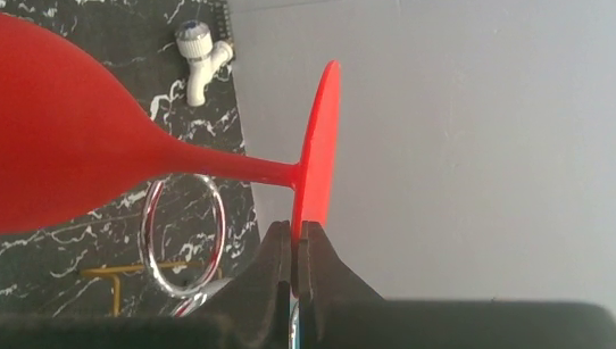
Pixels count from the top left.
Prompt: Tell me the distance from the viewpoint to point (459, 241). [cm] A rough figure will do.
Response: About 65cm

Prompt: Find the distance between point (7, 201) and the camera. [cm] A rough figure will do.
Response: About 15cm

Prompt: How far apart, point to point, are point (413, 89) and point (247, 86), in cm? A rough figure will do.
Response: About 22cm

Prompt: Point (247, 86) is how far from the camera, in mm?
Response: About 664mm

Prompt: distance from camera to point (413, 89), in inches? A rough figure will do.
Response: About 23in

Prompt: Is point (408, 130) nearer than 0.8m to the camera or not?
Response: Yes

